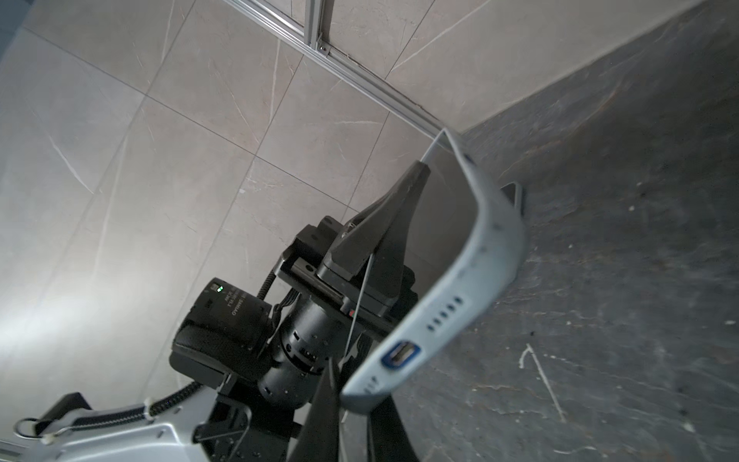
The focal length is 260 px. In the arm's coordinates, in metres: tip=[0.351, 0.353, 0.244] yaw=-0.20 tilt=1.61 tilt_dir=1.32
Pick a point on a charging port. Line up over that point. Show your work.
Charging port: pixel (400, 354)
Going straight down, the gripper lands: below the image
Offset right in the image ≈ 0.033 m
Offset up in the image ≈ -0.019 m, ignoring height (the point only appears above the landing spot because of the viewpoint)
Image right, in the arm's axes = (cos(yaw), sin(yaw)) = (cos(-0.20), sin(-0.20)) = (0.980, -0.199)
Image up, in the arm's axes = (-sin(yaw), cos(yaw)) = (0.199, 0.980)
Move = offset right × image right + offset up × image up = 0.033 × (0.980, -0.199) + (-0.019) × (0.199, 0.980) = (0.029, -0.025) m
New position = tip + move = (0.351, 0.353) + (0.029, -0.025) = (0.380, 0.328) m
Distance to move = √(0.029² + (-0.025)²) = 0.038 m
Lined up before moving (within 0.02 m)? 0.038 ≥ 0.02, so no
